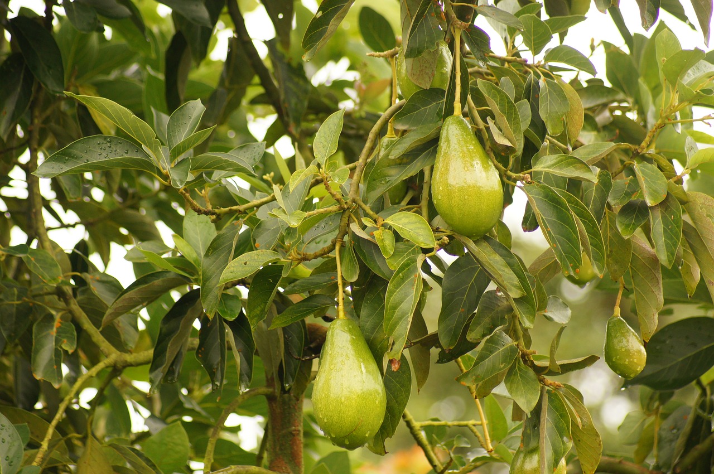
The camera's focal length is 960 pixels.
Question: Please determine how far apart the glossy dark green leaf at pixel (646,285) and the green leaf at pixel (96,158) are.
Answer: 27.2 in.

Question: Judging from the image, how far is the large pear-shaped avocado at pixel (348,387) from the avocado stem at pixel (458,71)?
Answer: 14.4 in.

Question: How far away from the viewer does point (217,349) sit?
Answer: 52.3 in.

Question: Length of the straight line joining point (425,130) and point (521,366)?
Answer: 11.2 in.

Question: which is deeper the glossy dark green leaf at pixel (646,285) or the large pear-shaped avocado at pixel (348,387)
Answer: The glossy dark green leaf.

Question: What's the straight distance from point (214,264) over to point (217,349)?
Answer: 7.8 in.

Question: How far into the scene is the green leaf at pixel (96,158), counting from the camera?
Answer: 44.6 in.

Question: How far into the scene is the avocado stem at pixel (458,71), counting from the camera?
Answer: 41.6 in.

